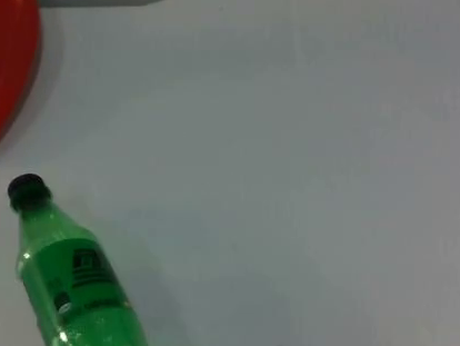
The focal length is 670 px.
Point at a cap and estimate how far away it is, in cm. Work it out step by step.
Pixel: (28, 190)
Opposite edges: (8, 196), (44, 184)
Span in pixels = √((44 − 8)² + (196 − 184)²) = 38 px
Physical span ≈ 2.8 cm
Depth = focal length × physical span ÷ span in pixels = 670 × 2.8 ÷ 38 = 49.4 cm
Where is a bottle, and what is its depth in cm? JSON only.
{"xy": [88, 322], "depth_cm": 40.2}
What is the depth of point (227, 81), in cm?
60.7
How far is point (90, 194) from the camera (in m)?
0.538
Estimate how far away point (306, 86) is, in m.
0.598
